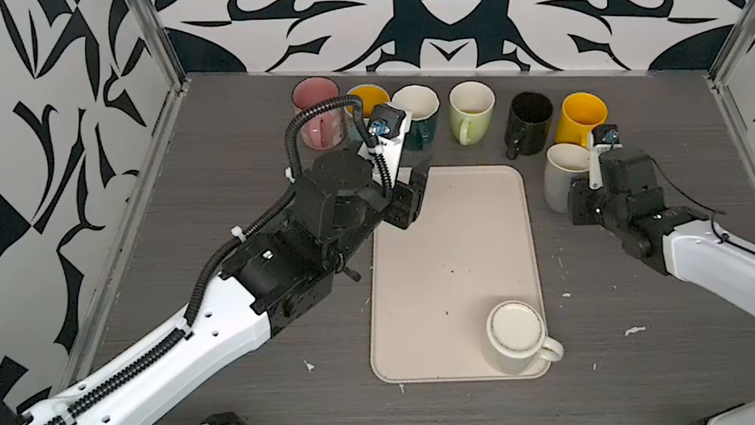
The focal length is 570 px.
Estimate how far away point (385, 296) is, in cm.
91.8
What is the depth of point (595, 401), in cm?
82.9
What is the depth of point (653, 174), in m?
0.72
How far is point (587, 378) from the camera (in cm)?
83.5
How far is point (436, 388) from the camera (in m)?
0.84
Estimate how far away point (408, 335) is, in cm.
87.2
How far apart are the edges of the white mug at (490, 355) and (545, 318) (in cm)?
9.3
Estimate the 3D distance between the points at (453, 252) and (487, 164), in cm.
20.3
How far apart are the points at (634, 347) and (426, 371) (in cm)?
31.8
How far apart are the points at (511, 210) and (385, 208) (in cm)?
43.2
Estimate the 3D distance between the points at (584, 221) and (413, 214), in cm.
30.2
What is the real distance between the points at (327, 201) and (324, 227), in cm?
3.3
